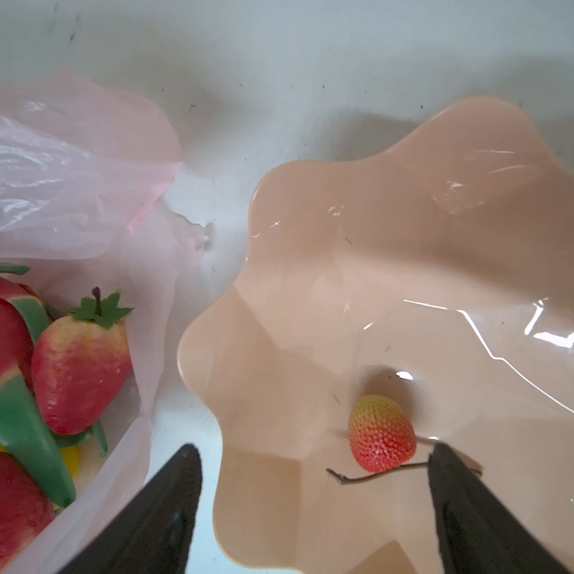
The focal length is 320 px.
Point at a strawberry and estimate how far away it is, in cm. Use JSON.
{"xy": [8, 511], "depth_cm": 19.2}
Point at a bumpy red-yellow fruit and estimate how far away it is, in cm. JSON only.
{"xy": [381, 433], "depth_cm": 18.1}
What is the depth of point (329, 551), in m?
0.188
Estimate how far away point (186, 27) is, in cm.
23.3
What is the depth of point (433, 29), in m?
0.195
